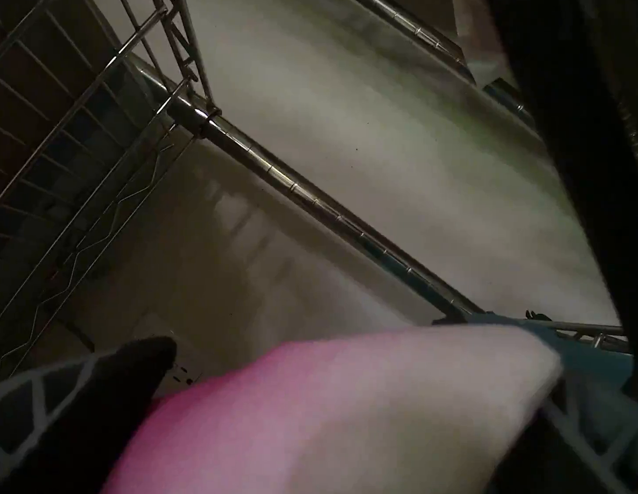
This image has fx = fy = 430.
the spot at column 79, row 345 camera distance = 449 millimeters
the spot at column 218, row 270 camera distance = 481 millimeters
the spot at column 364, row 128 camera distance = 527 millimeters
the spot at column 320, row 140 camera distance = 519 millimeters
the spot at column 302, row 203 camera distance = 401 millimeters
the spot at column 216, row 83 camera distance = 513 millimeters
